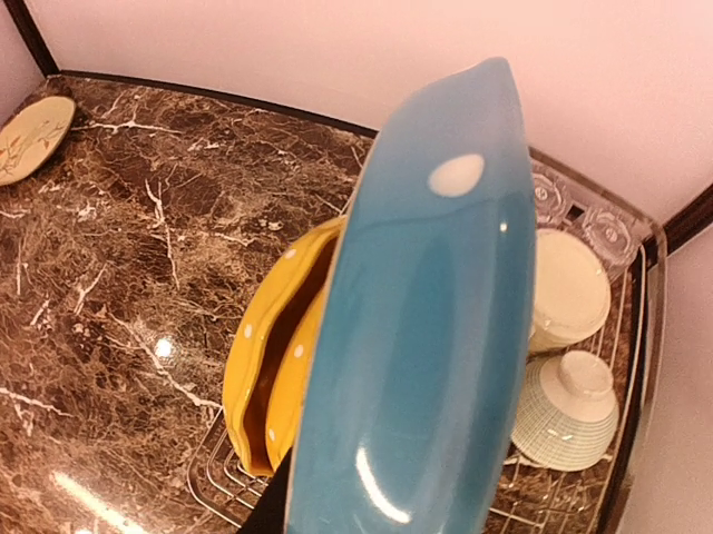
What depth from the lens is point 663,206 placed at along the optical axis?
0.396m

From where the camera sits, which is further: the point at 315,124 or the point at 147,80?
the point at 147,80

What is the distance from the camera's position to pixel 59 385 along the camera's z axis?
32.3 cm

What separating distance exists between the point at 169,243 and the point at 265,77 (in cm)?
27.3

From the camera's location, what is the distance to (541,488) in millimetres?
302

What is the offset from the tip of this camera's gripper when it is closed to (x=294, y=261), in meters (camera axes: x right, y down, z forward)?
(-0.025, -0.055, 0.093)

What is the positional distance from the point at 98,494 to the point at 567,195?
54.7cm

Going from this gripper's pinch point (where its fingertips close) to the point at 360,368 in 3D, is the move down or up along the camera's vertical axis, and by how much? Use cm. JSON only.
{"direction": "up", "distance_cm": 3.8}

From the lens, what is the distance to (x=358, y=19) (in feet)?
1.201

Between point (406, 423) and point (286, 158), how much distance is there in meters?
0.450

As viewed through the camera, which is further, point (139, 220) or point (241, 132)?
point (241, 132)

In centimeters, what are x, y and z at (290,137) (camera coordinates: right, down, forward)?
(-7.3, -17.1, 47.7)

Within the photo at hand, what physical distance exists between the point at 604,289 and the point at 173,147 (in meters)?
0.526

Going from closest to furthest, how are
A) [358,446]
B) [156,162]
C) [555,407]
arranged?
1. [358,446]
2. [555,407]
3. [156,162]

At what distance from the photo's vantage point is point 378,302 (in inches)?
2.09

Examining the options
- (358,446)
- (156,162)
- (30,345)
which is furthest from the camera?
(156,162)

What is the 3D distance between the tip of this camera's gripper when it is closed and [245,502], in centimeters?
27.2

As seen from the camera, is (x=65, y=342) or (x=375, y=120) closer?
(x=65, y=342)

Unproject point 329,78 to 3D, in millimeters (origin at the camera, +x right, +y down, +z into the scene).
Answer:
(-22, -249, 459)

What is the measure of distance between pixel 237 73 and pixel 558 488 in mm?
665

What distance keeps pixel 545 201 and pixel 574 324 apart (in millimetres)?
117

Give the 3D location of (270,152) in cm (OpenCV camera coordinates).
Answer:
(-9.6, -14.6, 46.3)

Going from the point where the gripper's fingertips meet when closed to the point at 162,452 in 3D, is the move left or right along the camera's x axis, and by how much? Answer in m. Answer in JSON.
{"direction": "left", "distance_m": 0.175}

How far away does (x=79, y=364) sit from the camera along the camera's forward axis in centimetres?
33.5

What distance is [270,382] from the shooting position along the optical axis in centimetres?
17.8

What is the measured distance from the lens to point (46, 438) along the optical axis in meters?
0.295

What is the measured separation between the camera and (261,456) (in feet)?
0.622
